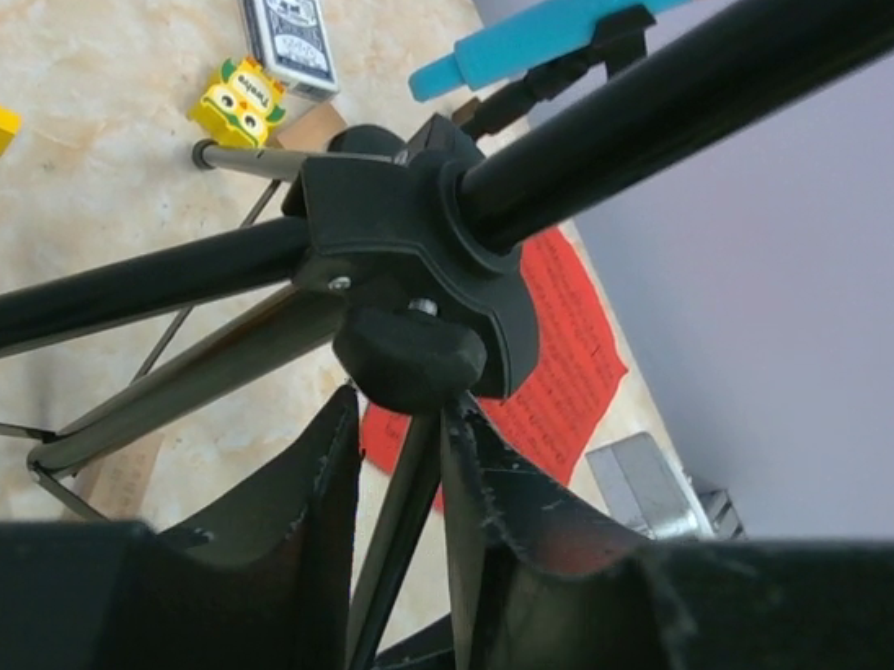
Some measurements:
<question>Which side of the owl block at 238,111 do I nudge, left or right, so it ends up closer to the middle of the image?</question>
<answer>left</answer>
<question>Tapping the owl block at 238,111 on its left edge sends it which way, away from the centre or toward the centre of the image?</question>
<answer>toward the centre</answer>
